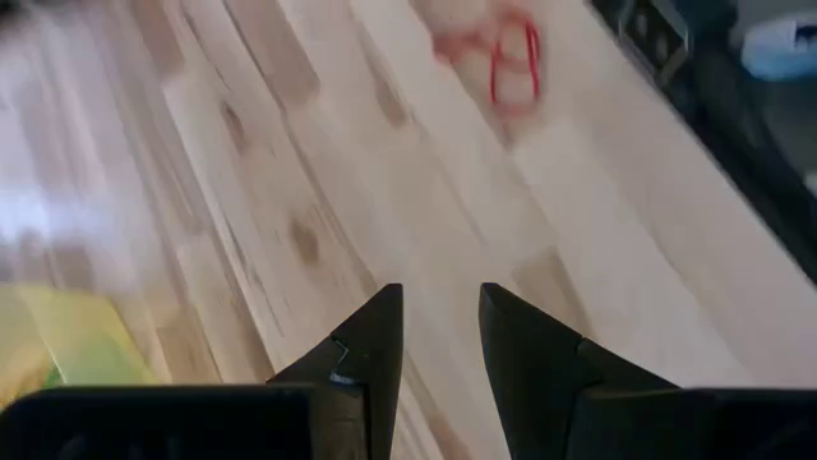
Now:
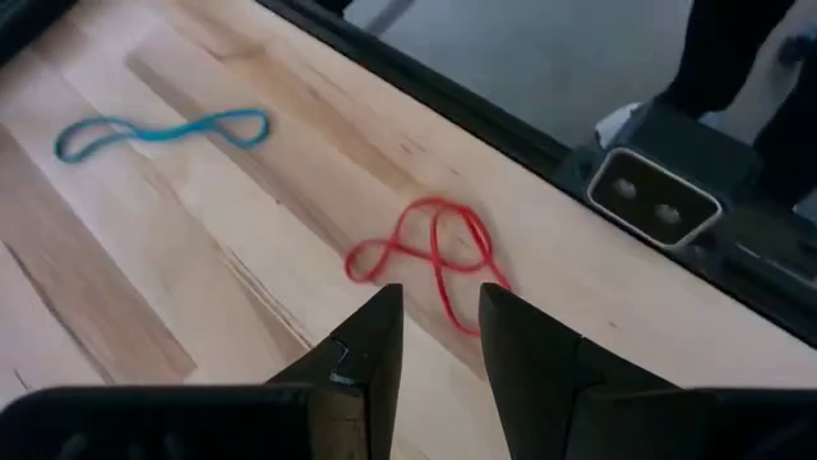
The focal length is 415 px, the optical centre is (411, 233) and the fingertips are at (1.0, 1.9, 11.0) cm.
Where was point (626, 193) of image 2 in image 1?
[641, 29]
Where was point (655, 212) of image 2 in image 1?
[656, 45]
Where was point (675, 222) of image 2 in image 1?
[664, 54]
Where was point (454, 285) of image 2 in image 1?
[503, 77]
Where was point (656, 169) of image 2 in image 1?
[655, 8]
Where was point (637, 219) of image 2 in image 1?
[644, 51]
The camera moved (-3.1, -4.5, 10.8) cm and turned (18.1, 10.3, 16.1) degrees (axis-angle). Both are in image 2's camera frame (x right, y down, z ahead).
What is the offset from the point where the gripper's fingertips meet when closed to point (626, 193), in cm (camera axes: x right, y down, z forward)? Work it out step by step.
Same point in image 1: (641, 29)
Lens distortion: small
Corrected for the turn = (641, 29) rotated by (-18.1, -10.3, -16.1) degrees = (497, 145)
Disparity in x = 497 - 626 = -129 px
Pixels from centre = 497 - 411 = 86 px
Depth = (focal length × move right - pixels from centre × move ahead) / disparity = (415 × (-3.1) - 86 × 10.8) / (-129) = (-1286.5 - 928.8) / (-129) = -2215.3 / (-129) = 17.2 cm
Right of the camera = (x - centre x) × depth / focal length = (626 - 411) × 17.2 / 415 = 8.9 cm
Down from the camera = (y - centre y) × depth / focal length = (193 - 233) × 17.2 / 415 = -1.7 cm
From the fingertips = (right, down, depth) - fingertips = (8.9, -1.7, 17.2) - (1.0, 1.9, 11.0) = (7.9, -3.6, 6.2) cm
Would closing now pinch that exact spot? no
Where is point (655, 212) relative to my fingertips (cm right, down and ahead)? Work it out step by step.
Same point in image 1: (656, 45)
Lens distortion: small
Corrected for the turn = (656, 45) rotated by (-18.1, -10.3, -16.1) degrees = (513, 154)
Disparity in x = 513 - 655 = -142 px
Pixels from centre = 513 - 411 = 102 px
Depth = (focal length × move right - pixels from centre × move ahead) / disparity = (415 × (-3.1) - 102 × 10.8) / (-142) = (-1286.5 - 1101.6) / (-142) = -2388.1 / (-142) = 16.8 cm
Right of the camera = (x - centre x) × depth / focal length = (655 - 411) × 16.8 / 415 = 9.9 cm
Down from the camera = (y - centre y) × depth / focal length = (212 - 233) × 16.8 / 415 = -0.9 cm
From the fingertips = (right, down, depth) - fingertips = (9.9, -0.9, 16.8) - (1.0, 1.9, 11.0) = (8.9, -2.8, 5.8) cm
Would closing now pinch that exact spot? no
